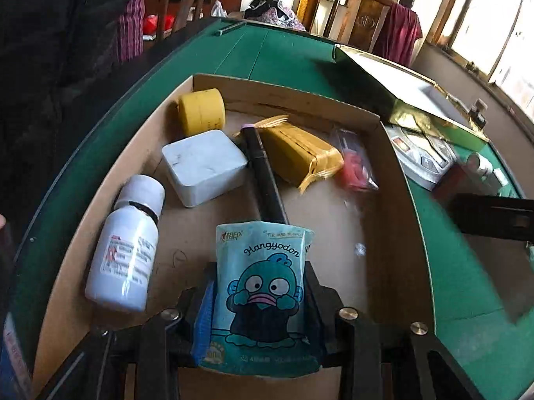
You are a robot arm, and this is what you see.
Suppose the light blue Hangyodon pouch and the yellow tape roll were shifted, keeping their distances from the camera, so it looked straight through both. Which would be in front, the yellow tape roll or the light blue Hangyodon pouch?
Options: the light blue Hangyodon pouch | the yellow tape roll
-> the light blue Hangyodon pouch
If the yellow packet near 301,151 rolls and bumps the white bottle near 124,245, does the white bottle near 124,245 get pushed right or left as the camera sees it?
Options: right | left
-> left
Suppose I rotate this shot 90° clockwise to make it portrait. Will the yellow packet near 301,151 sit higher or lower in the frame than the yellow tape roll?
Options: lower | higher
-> lower
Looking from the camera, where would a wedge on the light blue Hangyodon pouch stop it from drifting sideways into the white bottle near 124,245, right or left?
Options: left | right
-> left
